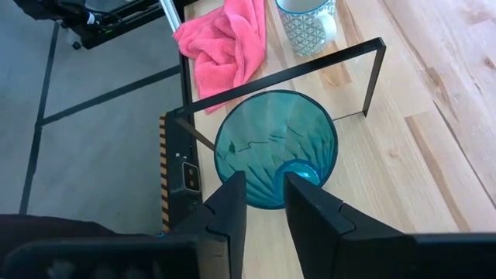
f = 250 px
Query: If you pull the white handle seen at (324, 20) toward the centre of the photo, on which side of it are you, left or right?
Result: left
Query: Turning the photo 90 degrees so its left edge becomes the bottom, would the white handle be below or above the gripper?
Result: above
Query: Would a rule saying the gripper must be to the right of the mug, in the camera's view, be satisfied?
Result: no
